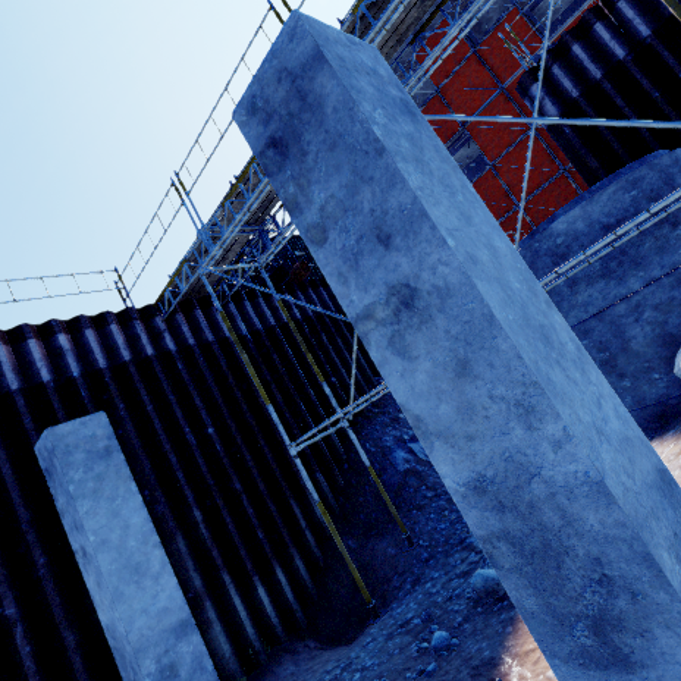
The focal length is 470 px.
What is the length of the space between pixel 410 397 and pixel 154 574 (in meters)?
4.50

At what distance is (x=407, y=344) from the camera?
1.96 metres

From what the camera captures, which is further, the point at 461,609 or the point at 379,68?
the point at 461,609

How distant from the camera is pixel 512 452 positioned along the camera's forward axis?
175cm

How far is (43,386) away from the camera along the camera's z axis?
893 centimetres

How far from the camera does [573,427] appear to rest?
5.30ft

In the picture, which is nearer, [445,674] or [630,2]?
[445,674]

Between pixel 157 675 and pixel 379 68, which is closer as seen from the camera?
pixel 379 68

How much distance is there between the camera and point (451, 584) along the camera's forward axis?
24.2 feet

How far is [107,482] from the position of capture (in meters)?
5.37

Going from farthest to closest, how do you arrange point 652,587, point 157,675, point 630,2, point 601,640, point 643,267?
point 630,2 → point 643,267 → point 157,675 → point 601,640 → point 652,587

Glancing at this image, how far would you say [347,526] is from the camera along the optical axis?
1108cm

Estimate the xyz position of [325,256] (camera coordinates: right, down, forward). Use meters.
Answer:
(-0.07, -0.40, 2.15)

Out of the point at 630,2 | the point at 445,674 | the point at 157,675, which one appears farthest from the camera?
the point at 630,2

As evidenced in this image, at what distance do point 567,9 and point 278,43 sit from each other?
4542cm

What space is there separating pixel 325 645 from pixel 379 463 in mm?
4018

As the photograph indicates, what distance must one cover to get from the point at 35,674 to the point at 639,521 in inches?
341

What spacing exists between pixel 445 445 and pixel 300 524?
9.50m

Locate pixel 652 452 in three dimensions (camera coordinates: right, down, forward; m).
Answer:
(1.31, 0.47, 1.94)

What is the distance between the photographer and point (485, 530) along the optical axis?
1909mm

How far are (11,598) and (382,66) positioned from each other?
8753 mm

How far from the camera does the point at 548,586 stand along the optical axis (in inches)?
70.1

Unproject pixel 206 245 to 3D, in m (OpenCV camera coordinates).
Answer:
(-2.59, -1.87, 9.17)
